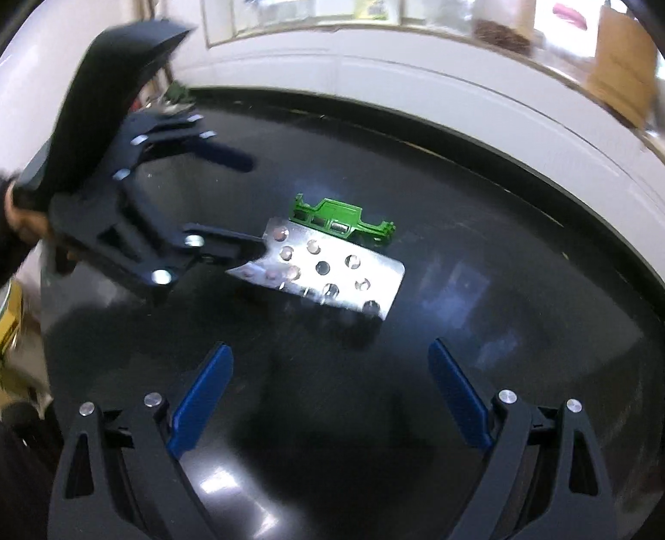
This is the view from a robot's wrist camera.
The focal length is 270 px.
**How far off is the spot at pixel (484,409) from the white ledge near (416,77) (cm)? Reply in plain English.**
About 38.2 cm, straight-line.

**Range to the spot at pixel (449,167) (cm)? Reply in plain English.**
Roughly 29.0 cm from the viewpoint.

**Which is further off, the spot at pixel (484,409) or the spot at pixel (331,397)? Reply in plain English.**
Probably the spot at pixel (331,397).

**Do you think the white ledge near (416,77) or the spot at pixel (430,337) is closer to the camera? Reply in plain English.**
The spot at pixel (430,337) is the nearer one.

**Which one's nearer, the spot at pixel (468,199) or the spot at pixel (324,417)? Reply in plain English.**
The spot at pixel (324,417), it seems.

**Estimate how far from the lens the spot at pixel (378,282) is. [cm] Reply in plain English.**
Depth: 16.7 cm.

